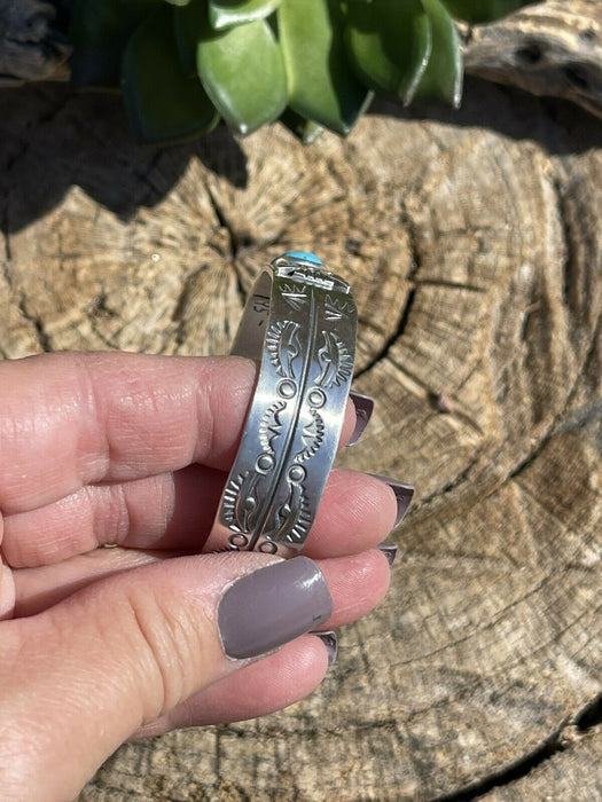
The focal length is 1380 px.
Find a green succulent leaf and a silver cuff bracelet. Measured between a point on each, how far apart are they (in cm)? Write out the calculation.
Green succulent leaf: at (162, 86), depth ≈ 26.6 cm
Silver cuff bracelet: at (288, 403), depth ≈ 23.5 cm
Offset in the image plane ≈ 6.6 cm
Depth offset = 26.6 - 23.5 = 3.1 cm
Straight-line distance = √(offset in the image plane² + depth offset²) = √(6.6² + 3.1²) = 7.3 cm
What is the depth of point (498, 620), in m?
0.25
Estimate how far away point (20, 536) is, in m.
0.25
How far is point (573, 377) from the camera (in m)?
0.28
